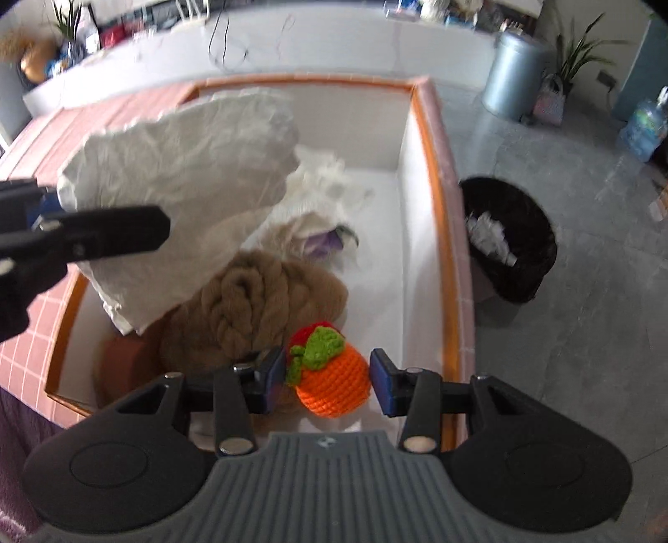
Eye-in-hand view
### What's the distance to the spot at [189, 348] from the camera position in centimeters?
20.6 centimeters

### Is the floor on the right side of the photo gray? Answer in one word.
Yes

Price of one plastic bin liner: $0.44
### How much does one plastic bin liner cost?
$0.44

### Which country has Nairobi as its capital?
Kenya

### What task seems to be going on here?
Picking up or placing soft items in a box

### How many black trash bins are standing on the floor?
There is one black trash bin.

